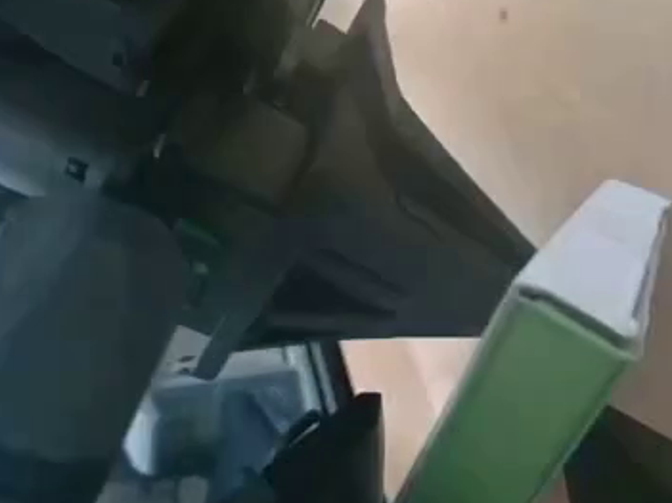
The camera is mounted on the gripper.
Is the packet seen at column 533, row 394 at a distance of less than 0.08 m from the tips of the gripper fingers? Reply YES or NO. YES.
